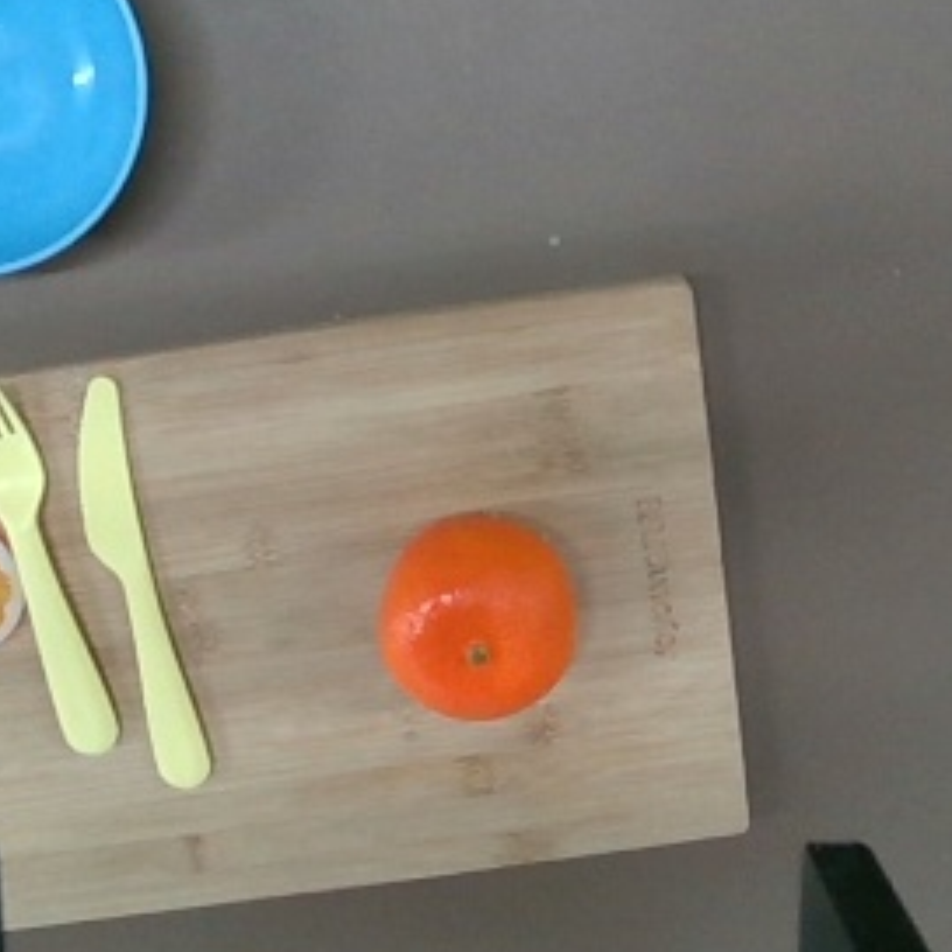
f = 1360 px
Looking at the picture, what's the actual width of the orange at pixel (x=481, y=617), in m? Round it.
That'd be about 0.07 m.

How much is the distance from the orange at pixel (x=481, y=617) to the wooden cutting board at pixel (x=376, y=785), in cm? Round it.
12 cm

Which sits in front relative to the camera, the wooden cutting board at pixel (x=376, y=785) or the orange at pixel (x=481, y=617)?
The orange.

